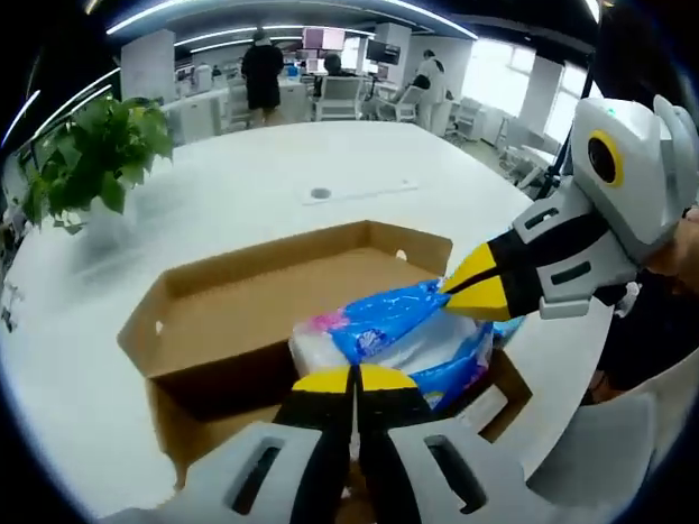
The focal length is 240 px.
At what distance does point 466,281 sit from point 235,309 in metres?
0.210

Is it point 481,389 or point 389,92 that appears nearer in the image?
point 481,389

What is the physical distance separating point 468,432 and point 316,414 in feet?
0.156

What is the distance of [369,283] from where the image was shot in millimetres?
239

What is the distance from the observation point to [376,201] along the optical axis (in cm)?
46.7

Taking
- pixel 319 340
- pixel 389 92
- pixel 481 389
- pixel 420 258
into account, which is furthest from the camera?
pixel 389 92

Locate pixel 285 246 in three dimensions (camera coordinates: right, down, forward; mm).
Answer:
(-83, -20, 300)

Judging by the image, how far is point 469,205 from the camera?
507 millimetres

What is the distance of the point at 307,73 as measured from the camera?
93.94 inches

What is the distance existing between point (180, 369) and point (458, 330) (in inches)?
8.18

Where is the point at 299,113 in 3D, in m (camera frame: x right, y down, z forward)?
(-0.628, -1.805, 2.445)

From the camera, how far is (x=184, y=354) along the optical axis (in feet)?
0.494

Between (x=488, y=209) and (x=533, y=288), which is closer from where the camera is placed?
(x=533, y=288)

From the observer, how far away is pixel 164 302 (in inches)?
8.32

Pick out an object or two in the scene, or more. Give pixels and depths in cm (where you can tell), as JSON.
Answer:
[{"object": "green leafy potted plant", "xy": [94, 154]}, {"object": "open brown cardboard shoe box", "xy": [212, 329], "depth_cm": 18.5}]

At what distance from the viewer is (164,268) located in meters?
0.298

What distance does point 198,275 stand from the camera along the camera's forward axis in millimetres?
256

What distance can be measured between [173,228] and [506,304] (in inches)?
19.88
